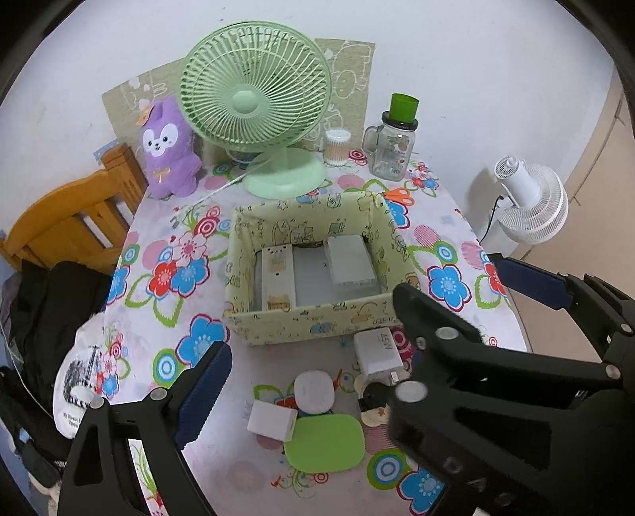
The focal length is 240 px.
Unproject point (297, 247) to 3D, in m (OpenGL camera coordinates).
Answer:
(-0.035, 0.046, -0.376)

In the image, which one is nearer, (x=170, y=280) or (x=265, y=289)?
(x=265, y=289)

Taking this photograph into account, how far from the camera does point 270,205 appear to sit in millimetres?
300

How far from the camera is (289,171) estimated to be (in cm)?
45.9

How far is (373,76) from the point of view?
0.394 m

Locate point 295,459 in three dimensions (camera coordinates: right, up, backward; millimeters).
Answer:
(-28, -210, -224)

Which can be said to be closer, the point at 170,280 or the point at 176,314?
the point at 176,314

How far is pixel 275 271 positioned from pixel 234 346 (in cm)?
11.6

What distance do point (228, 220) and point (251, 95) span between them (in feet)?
0.781

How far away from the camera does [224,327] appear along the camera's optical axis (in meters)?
0.314

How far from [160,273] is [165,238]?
0.083 m

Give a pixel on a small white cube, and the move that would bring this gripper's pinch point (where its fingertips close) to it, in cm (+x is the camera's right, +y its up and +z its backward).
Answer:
(273, 420), offset (-5.1, -12.1, -9.9)

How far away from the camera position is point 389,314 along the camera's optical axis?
25.7cm

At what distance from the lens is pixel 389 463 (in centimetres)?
22.5

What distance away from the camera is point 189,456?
0.216 meters

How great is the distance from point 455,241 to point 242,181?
1.483ft

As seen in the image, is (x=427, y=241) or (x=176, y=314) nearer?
(x=176, y=314)

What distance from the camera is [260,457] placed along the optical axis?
0.747 feet
